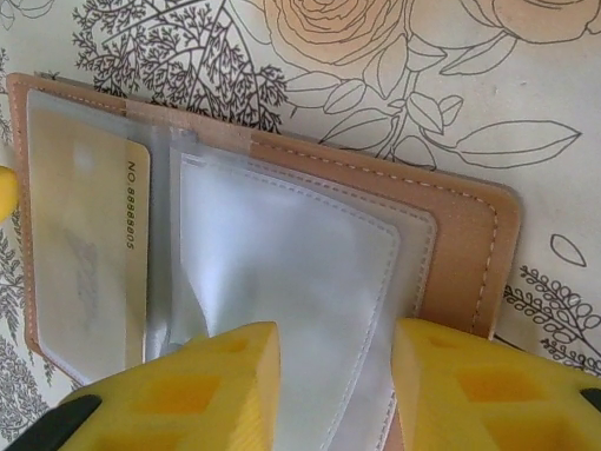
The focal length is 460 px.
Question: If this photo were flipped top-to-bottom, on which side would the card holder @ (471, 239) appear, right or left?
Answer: Right.

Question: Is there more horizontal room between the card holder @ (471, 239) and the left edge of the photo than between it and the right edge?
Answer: Yes.

